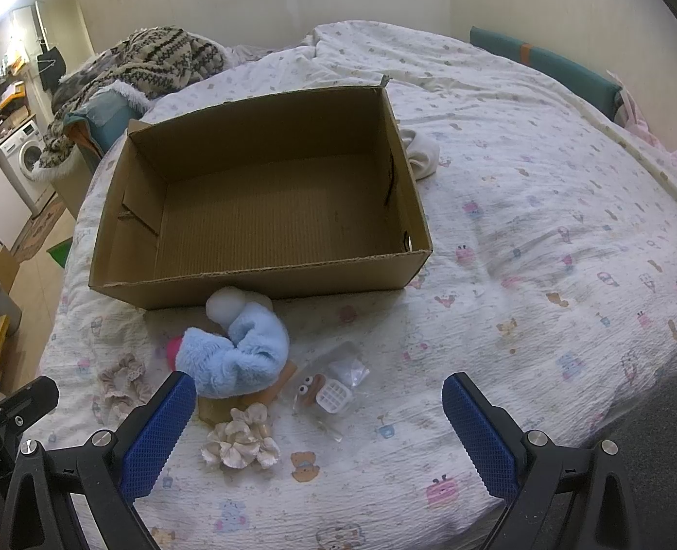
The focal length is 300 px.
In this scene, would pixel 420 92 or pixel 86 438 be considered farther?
pixel 420 92

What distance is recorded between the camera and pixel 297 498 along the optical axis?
14.8 cm

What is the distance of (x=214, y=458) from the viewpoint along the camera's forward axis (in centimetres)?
17.6

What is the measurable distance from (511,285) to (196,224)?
0.347 metres

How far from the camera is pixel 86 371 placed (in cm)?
22.2

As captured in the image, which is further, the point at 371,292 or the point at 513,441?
the point at 371,292

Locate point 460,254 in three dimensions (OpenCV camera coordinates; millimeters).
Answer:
(132, -23, 306)

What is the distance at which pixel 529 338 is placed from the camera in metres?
0.214

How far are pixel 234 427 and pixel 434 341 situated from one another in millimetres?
163

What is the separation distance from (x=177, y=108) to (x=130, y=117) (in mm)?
126

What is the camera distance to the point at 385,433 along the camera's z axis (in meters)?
0.183

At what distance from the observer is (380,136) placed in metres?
0.289

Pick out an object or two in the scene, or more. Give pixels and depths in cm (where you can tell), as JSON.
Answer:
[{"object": "blue plush toy", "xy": [240, 352], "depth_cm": 17.6}, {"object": "beige lace scrunchie", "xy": [121, 379]}, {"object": "white rolled cloth", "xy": [423, 153], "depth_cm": 33.9}, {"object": "empty cardboard box", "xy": [274, 289], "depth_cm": 23.7}, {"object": "white patterned quilt", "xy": [517, 270], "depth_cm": 28.0}, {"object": "cream scrunchie", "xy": [240, 440], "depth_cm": 16.8}]

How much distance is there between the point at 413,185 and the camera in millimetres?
213

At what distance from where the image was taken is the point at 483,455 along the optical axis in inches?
2.71

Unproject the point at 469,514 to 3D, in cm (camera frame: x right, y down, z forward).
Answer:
(8.4, 14.5, 12.7)

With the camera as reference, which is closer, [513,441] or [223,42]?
[513,441]

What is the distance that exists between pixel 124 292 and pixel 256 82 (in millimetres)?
836
